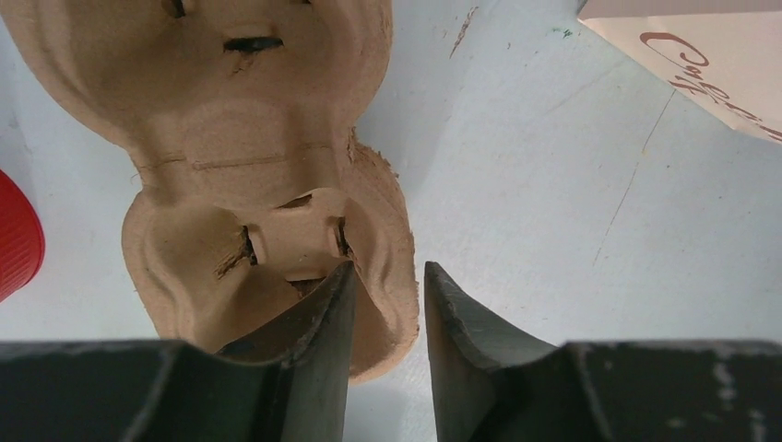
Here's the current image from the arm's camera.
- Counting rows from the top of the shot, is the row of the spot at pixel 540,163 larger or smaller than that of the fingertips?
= smaller
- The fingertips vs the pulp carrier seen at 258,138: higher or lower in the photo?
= lower
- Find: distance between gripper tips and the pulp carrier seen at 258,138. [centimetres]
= 6.6
